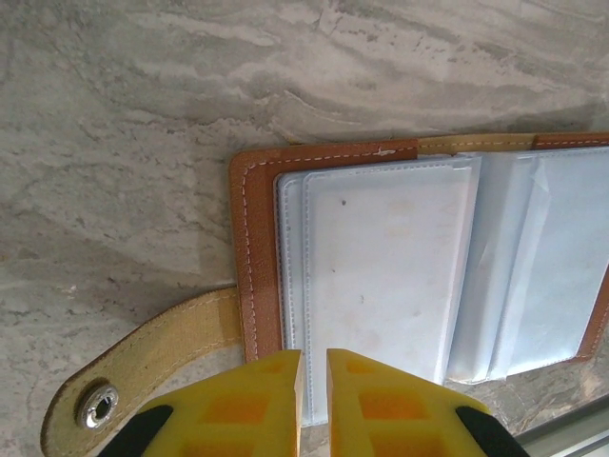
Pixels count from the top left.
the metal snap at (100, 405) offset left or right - Left by 51 millimetres.
